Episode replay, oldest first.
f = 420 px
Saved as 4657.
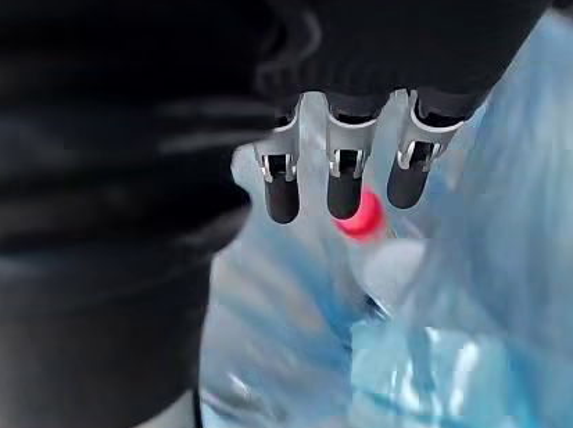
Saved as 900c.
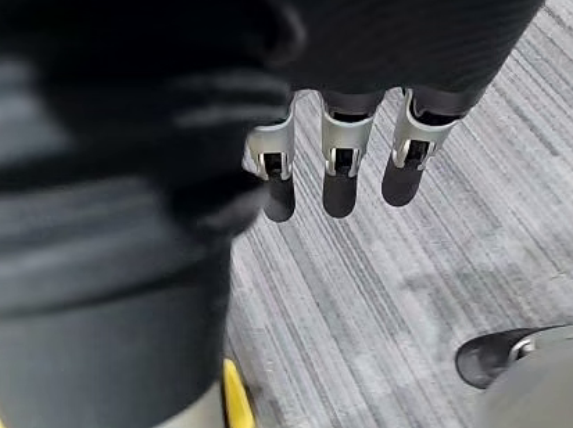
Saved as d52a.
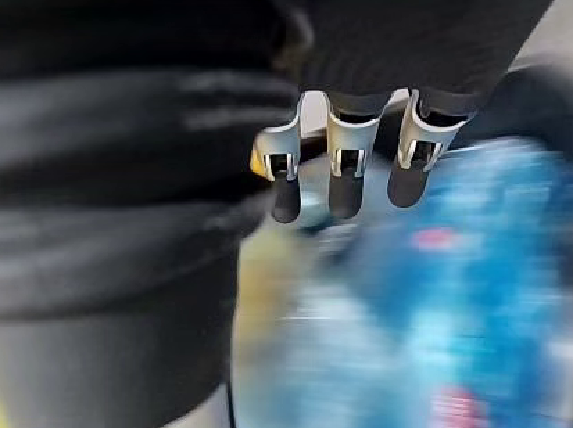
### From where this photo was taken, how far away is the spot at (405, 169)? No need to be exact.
Approximately 6 inches.

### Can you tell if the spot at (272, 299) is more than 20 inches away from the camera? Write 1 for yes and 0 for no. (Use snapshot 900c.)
1

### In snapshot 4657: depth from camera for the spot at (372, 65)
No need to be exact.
The camera is 3 inches from the spot at (372, 65).

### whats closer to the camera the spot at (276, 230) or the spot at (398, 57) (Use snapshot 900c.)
The spot at (398, 57) is closest.

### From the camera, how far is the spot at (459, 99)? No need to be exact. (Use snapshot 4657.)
It's 4 inches away.

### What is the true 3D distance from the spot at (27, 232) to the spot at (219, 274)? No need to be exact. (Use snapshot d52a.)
Around 1 inch, point to point.

